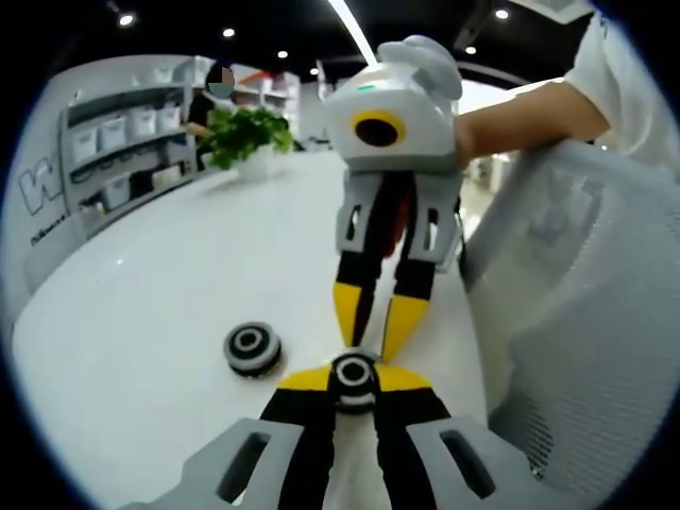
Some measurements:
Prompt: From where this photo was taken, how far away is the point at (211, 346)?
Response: 0.152m

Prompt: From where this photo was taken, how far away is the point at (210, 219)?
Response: 0.415m

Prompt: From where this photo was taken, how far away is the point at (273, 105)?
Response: 3.076m

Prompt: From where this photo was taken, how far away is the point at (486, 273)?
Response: 0.220m

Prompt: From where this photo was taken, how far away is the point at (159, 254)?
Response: 0.291m

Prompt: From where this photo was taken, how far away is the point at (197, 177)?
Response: 1.856m

